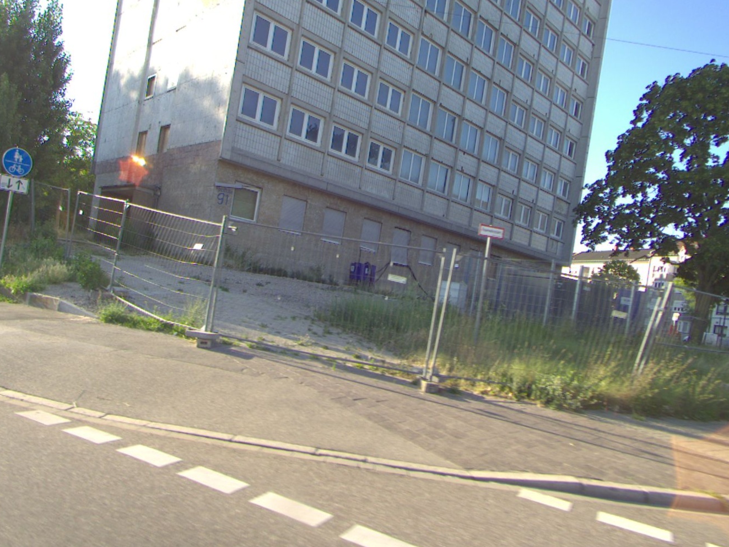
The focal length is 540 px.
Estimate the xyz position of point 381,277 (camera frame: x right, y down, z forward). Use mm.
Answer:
(763, 186, 26450)

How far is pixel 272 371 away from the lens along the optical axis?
24.4 feet

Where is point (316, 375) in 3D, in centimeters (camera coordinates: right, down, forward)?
(-69, 138, 766)

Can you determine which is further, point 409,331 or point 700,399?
point 409,331

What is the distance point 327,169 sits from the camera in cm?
2357

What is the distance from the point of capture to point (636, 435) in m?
7.22

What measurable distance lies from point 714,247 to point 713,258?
4.21m

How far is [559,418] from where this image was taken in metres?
7.50

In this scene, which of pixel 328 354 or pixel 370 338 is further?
pixel 370 338

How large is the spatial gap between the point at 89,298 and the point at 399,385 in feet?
21.8

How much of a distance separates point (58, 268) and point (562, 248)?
34156 millimetres

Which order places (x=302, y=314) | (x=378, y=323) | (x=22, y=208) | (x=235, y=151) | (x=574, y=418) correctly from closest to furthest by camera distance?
(x=574, y=418) → (x=378, y=323) → (x=302, y=314) → (x=22, y=208) → (x=235, y=151)

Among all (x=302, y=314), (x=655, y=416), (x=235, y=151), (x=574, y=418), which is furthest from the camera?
(x=235, y=151)

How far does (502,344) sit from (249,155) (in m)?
13.6

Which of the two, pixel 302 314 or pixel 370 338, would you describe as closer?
pixel 370 338

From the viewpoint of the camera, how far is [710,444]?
752cm

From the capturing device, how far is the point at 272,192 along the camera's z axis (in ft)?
71.4

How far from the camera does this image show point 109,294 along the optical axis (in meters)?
10.6

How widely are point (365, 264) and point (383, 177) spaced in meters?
4.13

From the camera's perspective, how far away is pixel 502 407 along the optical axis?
7.62 m

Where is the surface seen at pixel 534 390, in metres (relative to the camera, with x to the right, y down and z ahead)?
(2.58, 1.71, 8.36)

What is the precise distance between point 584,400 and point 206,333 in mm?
5828

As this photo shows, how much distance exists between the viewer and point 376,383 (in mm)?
7657
